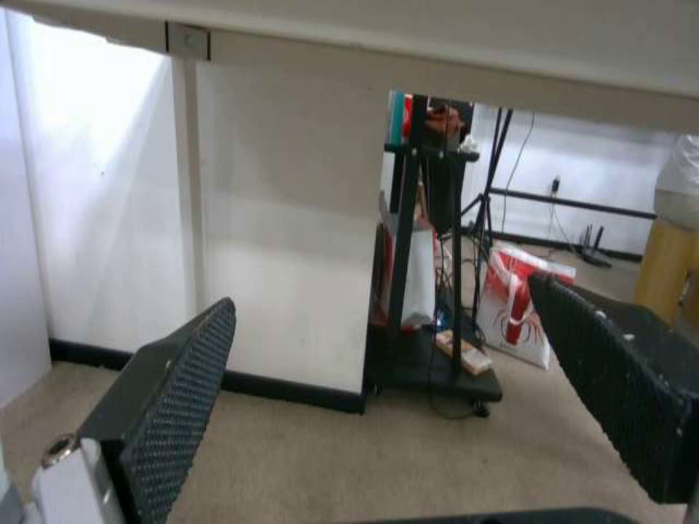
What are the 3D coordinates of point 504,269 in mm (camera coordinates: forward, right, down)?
(1352, 587, -2)

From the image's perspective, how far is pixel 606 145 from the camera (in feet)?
8.985

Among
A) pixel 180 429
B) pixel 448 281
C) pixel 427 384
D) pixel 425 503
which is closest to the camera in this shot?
pixel 180 429

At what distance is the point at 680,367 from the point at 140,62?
0.991 m

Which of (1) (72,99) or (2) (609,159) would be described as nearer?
(1) (72,99)

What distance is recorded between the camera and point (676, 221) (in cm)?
177.2

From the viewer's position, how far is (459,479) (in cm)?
86.3

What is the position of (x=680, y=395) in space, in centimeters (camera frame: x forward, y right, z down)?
(6.6, 6.2, 1.7)

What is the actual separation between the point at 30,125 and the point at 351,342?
0.891m

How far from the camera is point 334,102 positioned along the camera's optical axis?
806 millimetres

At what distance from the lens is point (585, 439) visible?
104.3 centimetres

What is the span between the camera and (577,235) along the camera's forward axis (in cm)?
289.9

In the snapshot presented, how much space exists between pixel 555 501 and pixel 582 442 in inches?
10.54

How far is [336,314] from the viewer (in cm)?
93.6

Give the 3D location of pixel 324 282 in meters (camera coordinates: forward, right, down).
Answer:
(0.914, -0.066, 0.023)

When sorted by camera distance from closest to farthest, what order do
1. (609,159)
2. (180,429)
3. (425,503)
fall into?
(180,429) → (425,503) → (609,159)

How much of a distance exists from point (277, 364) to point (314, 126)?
19.21 inches

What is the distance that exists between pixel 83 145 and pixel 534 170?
290.2cm

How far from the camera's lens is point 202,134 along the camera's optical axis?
83.4 cm

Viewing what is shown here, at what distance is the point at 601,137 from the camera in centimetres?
272.2

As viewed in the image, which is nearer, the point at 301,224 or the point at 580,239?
the point at 301,224

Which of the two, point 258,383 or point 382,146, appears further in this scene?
point 258,383

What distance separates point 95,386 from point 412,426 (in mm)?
869
